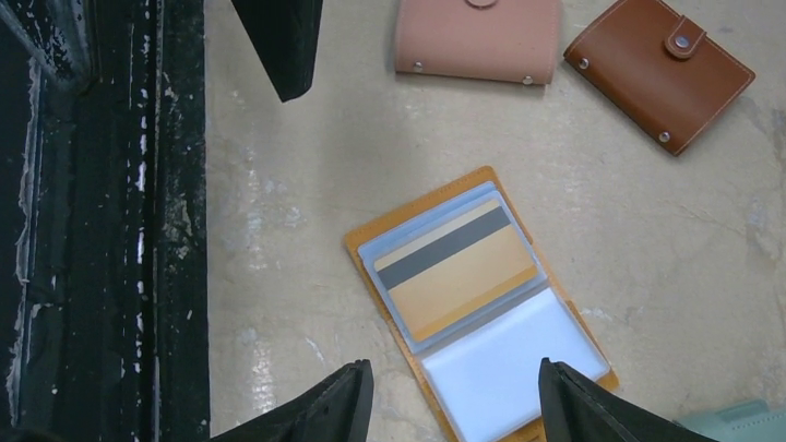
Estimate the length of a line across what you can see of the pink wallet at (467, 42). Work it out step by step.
Real span: about 10.6 cm
Opposite edges: (395, 42), (558, 42)
Span in pixels = 558 - 395 = 163 px
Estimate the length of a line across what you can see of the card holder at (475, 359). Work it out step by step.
Real span: about 10.3 cm
Opposite edges: (406, 359), (554, 279)
Span in pixels = sqrt((554 - 406)^2 + (359 - 279)^2) = 168 px
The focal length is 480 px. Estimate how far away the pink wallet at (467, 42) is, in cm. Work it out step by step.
Distance = focal length * real span / span in pixels = 480 * 10.6 / 163 = 31.2 cm
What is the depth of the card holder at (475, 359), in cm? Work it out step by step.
Distance = focal length * real span / span in pixels = 480 * 10.3 / 168 = 29.4 cm
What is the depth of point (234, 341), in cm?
27.9
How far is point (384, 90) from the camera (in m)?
0.317
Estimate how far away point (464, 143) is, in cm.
31.3
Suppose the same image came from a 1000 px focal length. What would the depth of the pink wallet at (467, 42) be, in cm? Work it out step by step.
Distance = focal length * real span / span in pixels = 1000 * 10.6 / 163 = 65.0 cm
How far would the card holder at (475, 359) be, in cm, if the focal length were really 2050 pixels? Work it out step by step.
Distance = focal length * real span / span in pixels = 2050 * 10.3 / 168 = 125.7 cm
